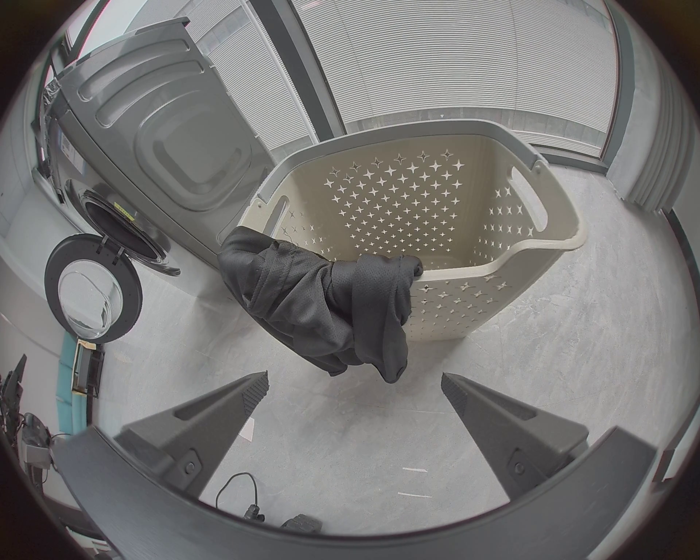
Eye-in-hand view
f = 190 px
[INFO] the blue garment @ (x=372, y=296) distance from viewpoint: blue garment not visible
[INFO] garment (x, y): (x=321, y=306)
